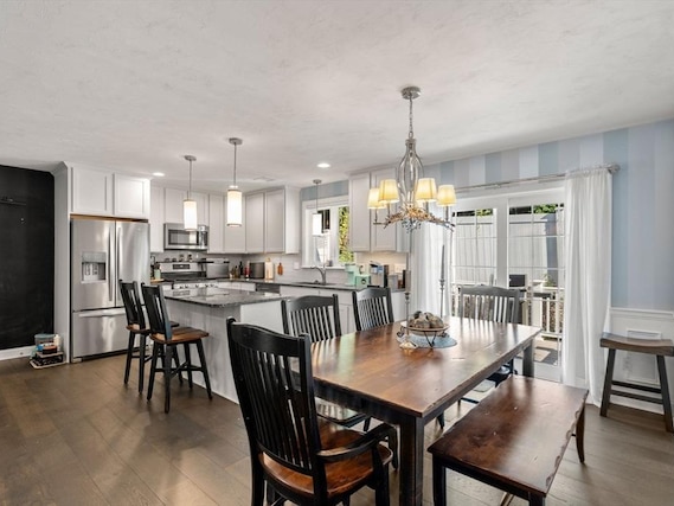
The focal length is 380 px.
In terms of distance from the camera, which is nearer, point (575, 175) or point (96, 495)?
point (96, 495)

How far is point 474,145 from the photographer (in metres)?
3.82

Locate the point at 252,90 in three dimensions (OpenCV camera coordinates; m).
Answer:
(-0.58, -1.11, 2.56)

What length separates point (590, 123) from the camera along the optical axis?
3239 millimetres

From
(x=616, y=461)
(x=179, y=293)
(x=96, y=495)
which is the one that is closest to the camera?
(x=96, y=495)

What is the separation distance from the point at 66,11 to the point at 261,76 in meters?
1.01

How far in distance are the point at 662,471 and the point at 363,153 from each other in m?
3.49

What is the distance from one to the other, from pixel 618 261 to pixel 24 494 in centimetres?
454

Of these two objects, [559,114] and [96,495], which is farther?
[559,114]

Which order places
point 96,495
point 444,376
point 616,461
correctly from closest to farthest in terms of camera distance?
point 444,376, point 96,495, point 616,461

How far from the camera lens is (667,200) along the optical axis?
3.13 metres

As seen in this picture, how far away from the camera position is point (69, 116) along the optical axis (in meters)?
2.99

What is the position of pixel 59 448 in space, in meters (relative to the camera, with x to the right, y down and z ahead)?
(-1.85, 1.30, 2.47)

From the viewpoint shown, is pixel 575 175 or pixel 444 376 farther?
pixel 575 175

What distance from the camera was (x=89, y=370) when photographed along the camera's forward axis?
13.7 feet

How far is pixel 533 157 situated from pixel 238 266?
5219 millimetres

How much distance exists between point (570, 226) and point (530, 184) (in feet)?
2.00

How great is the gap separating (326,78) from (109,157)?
121 inches

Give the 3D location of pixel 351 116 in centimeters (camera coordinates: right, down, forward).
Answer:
(11, -111, 307)

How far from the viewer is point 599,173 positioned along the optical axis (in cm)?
337

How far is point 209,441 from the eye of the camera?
102 inches

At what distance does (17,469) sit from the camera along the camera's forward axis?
7.31 feet

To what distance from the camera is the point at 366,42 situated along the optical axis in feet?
6.55
